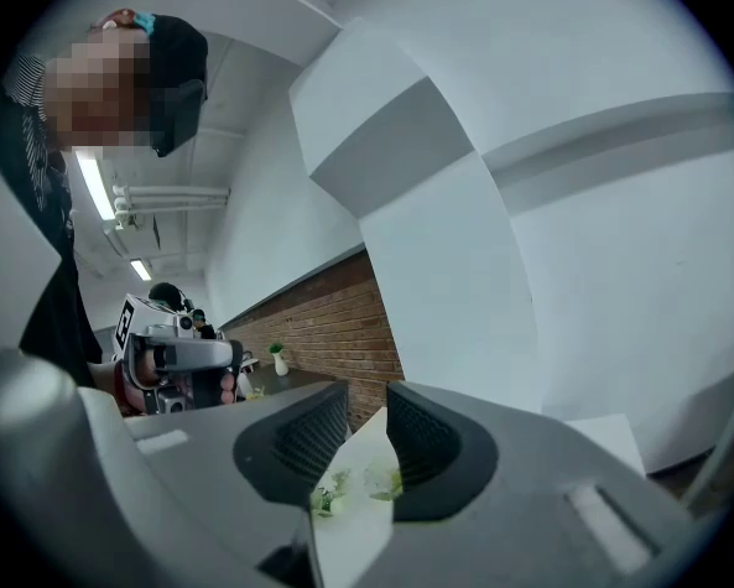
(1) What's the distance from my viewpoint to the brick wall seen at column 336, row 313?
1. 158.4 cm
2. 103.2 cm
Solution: 2. 103.2 cm
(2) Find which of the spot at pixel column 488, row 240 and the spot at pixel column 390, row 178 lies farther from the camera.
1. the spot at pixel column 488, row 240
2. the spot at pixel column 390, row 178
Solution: 2. the spot at pixel column 390, row 178
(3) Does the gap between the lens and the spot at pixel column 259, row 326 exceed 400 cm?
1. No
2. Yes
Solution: 1. No
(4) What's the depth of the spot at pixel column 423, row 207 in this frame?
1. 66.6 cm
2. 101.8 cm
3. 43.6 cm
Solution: 3. 43.6 cm
